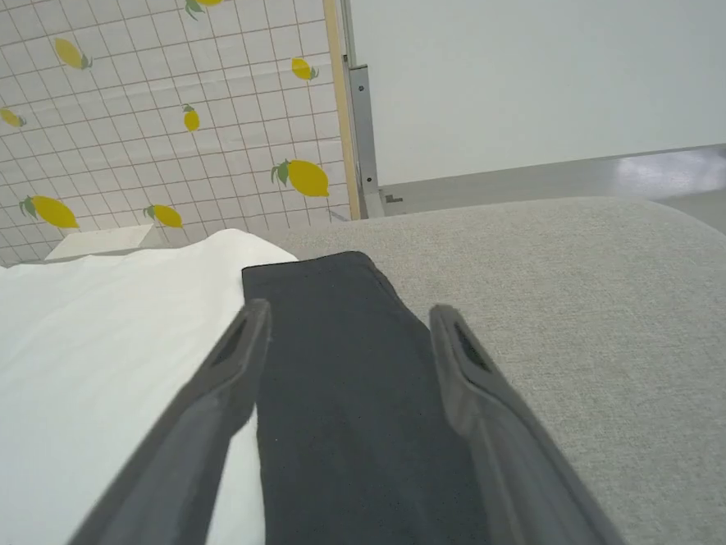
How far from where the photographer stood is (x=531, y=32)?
86.7cm

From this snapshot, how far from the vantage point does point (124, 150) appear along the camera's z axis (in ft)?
2.611

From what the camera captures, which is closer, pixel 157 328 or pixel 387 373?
pixel 387 373

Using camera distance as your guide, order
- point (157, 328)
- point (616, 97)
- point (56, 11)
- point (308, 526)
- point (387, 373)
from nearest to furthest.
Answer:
point (308, 526) → point (387, 373) → point (157, 328) → point (56, 11) → point (616, 97)

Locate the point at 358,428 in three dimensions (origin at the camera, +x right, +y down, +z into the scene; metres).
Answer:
(-0.003, 0.078, 0.200)

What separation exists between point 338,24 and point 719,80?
0.904m

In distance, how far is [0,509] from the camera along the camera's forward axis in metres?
0.171

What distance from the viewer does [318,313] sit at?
267mm

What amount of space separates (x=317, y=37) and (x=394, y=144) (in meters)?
0.348

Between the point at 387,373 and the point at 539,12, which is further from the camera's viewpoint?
the point at 539,12

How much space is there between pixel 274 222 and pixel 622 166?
0.973 metres

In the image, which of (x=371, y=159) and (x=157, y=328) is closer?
(x=157, y=328)

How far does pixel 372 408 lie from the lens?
0.208 meters

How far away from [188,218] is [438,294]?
2.553 ft

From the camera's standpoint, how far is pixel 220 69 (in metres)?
0.720

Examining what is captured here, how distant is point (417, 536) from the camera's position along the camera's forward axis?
0.161 meters

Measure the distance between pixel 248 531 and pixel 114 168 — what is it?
0.879 meters

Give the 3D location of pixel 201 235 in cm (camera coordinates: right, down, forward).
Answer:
(-37.7, -8.7, 91.4)

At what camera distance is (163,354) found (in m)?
0.248

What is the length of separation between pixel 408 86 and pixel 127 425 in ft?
2.946

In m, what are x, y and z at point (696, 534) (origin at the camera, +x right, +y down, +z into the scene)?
(0.137, 0.107, 0.166)

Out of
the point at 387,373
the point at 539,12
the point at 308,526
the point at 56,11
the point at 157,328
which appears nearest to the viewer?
the point at 308,526

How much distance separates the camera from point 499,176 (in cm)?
116.1
